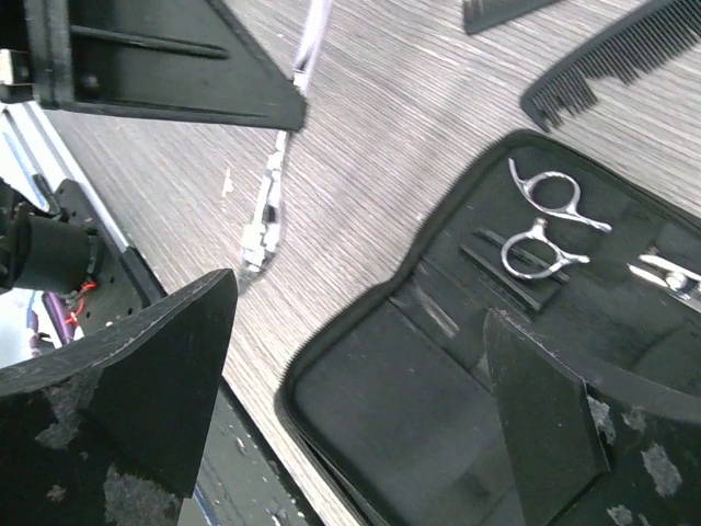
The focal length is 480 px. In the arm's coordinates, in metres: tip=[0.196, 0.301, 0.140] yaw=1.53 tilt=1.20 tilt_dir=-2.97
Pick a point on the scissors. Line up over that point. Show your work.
Scissors: at (566, 213)
Spot straight below the gripper: (465, 348)
Error right in the image ≈ 0.058 m
Error up in the image ≈ 0.062 m
Image right, in the arm's axes = (cos(yaw), sin(yaw)) = (cos(1.53), sin(1.53)) = (0.041, 0.999)
Image up, in the arm's axes = (-sin(yaw), cos(yaw)) = (-0.999, 0.041)
Move = error right × image right + error up × image up = 0.058 × (0.041, 0.999) + 0.062 × (-0.999, 0.041) = (-0.060, 0.060) m
Target = tip + move = (0.196, 0.301) + (-0.060, 0.060) = (0.136, 0.361) m
Length of the move = √((-0.060)² + 0.060²) = 0.085 m
Lined up before moving (within 0.02 m)? 0.085 ≥ 0.02, so no
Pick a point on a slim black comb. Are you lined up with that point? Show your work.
Slim black comb: at (670, 24)
Spot straight below the gripper: (465, 348)
Error right in the image ≈ 0.117 m
Error up in the image ≈ 0.159 m
Image right, in the arm's axes = (cos(yaw), sin(yaw)) = (cos(1.53), sin(1.53)) = (0.041, 0.999)
Image up, in the arm's axes = (-sin(yaw), cos(yaw)) = (-0.999, 0.041)
Move = error right × image right + error up × image up = 0.117 × (0.041, 0.999) + 0.159 × (-0.999, 0.041) = (-0.154, 0.123) m
Target = tip + move = (0.196, 0.301) + (-0.154, 0.123) = (0.042, 0.424) m
Length of the move = √((-0.154)² + 0.123²) = 0.197 m
Lined up (within 0.02 m)? 0.197 ≥ 0.02, so no
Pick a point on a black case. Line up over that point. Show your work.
Black case: at (500, 400)
Spot straight below the gripper: (465, 348)
Error right in the image ≈ 0.043 m
Error up in the image ≈ -0.024 m
Image right, in the arm's axes = (cos(yaw), sin(yaw)) = (cos(1.53), sin(1.53)) = (0.041, 0.999)
Image up, in the arm's axes = (-sin(yaw), cos(yaw)) = (-0.999, 0.041)
Move = error right × image right + error up × image up = 0.043 × (0.041, 0.999) + (-0.024) × (-0.999, 0.041) = (0.026, 0.042) m
Target = tip + move = (0.196, 0.301) + (0.026, 0.042) = (0.222, 0.343) m
Length of the move = √(0.026² + 0.042²) = 0.049 m
Lined up before moving (within 0.02 m)? 0.049 ≥ 0.02, so no
